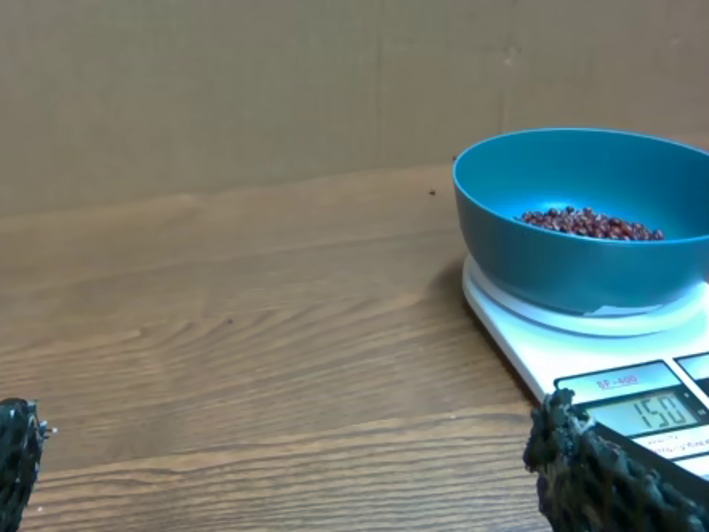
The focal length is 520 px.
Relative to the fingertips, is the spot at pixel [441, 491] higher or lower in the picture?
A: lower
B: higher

A

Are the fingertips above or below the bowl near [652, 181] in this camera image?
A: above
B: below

B

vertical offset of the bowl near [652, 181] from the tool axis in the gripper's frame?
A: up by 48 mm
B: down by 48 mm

B

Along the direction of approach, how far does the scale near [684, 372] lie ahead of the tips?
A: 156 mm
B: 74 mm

A

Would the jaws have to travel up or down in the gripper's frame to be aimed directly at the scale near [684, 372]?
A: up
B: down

B

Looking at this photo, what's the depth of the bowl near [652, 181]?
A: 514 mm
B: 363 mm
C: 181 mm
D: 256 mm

B

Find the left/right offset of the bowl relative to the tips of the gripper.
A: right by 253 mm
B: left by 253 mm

A

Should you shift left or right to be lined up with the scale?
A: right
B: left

A

